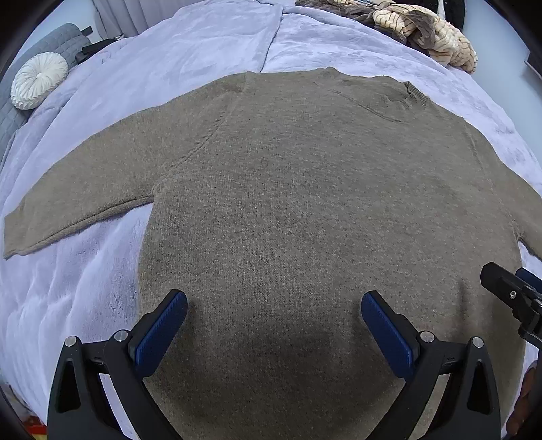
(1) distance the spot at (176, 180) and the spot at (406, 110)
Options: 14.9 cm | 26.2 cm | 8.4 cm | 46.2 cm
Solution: 26.2 cm
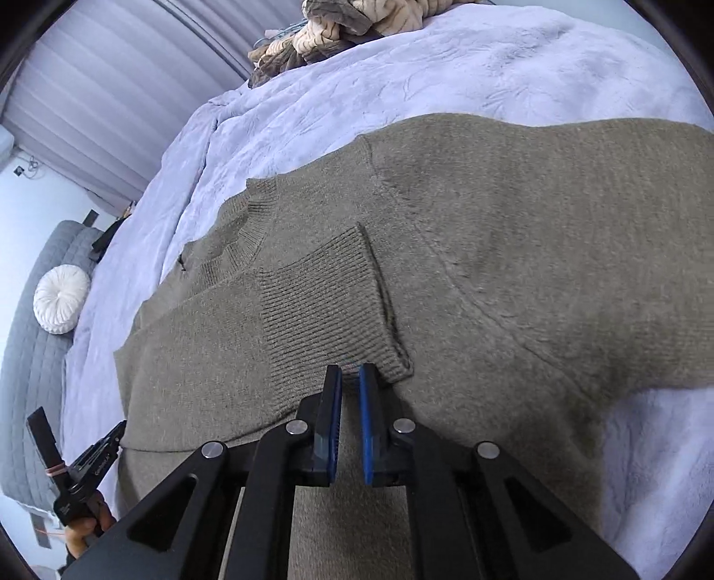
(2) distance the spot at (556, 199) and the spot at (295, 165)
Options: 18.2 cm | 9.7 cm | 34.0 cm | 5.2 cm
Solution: 18.2 cm
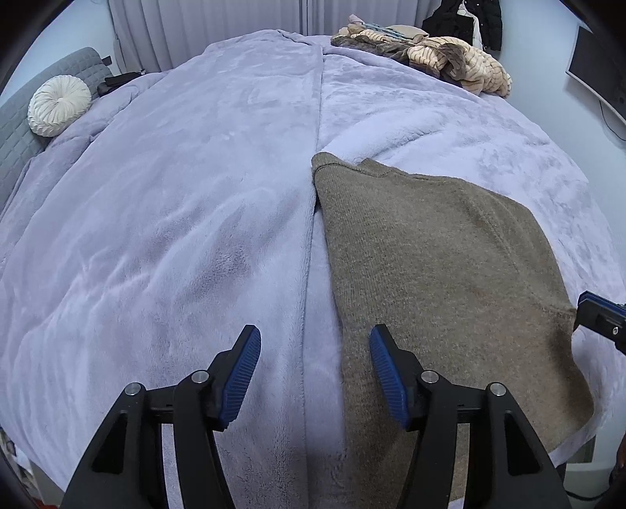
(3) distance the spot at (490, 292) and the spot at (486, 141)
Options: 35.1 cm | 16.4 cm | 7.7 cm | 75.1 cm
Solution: 35.1 cm
